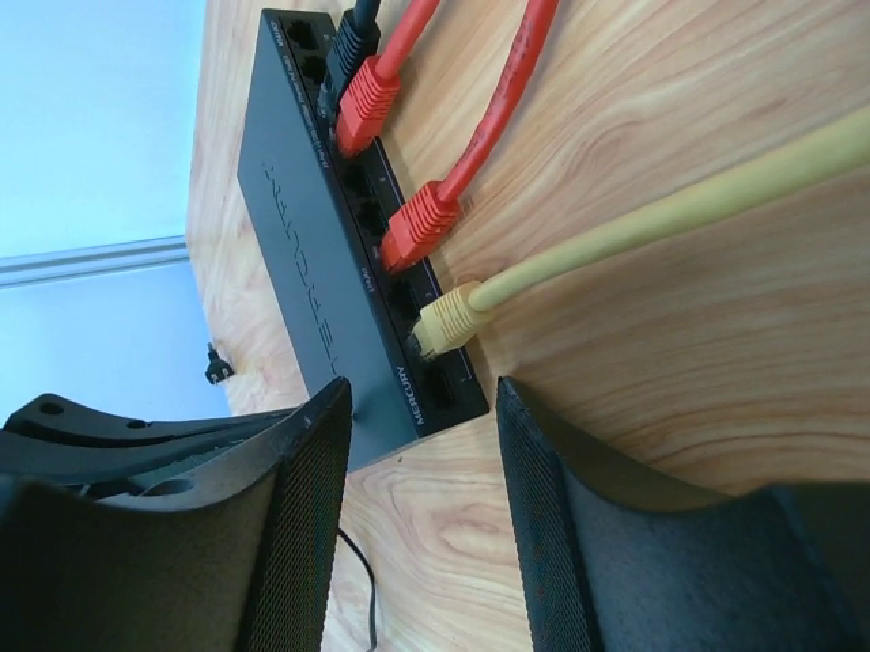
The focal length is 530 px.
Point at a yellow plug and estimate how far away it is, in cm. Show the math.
Pixel: (449, 319)
Edges: (438, 299), (466, 343)
Size in the image = √((466 − 438)² + (343 − 299)²) = 52 px
True size ≈ 1.4 cm
Distance from the camera = focal length × true size ÷ size in the image = 530 × 1.4 ÷ 52 = 14.3 cm
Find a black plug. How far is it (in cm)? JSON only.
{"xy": [356, 38], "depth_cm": 14.5}
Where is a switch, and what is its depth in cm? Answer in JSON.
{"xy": [306, 218], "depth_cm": 19.1}
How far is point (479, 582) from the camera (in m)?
0.193
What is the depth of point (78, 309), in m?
0.691
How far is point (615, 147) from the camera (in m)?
0.102
